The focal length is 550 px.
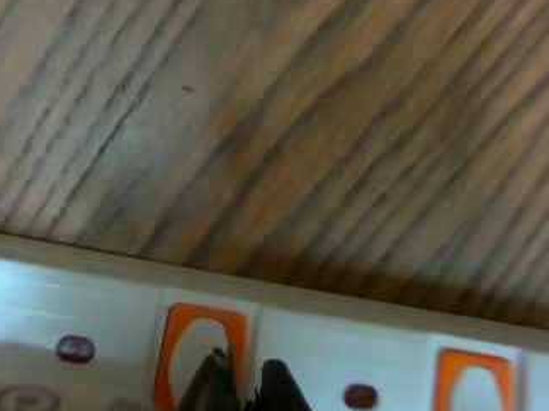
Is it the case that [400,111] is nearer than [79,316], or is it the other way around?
[79,316]

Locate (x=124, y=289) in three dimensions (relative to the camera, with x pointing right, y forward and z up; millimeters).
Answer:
(-29, 107, -16)

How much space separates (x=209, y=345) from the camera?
10.8cm

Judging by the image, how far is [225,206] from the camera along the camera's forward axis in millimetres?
128

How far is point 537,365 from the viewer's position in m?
0.115

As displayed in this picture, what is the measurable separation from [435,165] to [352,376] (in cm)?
5.2

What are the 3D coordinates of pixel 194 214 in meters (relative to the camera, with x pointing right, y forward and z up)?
(-0.019, 0.127, -0.002)

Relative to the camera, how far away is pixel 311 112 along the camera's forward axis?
4.98 inches

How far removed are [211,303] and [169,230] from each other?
0.026 meters

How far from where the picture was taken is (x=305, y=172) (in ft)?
0.420

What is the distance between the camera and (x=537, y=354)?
117 mm

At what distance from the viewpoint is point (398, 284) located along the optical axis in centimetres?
13.3

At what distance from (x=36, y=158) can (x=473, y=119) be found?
0.332 ft

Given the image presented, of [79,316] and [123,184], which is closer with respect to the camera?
[79,316]

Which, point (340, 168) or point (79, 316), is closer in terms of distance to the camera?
point (79, 316)

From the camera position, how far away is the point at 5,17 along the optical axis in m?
0.120

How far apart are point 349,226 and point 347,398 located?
0.128 ft

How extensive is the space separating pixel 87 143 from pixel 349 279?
6.8 cm

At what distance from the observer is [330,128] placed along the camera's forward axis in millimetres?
127

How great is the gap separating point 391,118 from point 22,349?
92 millimetres

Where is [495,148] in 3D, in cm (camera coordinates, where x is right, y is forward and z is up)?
(5.2, 13.1, 1.3)
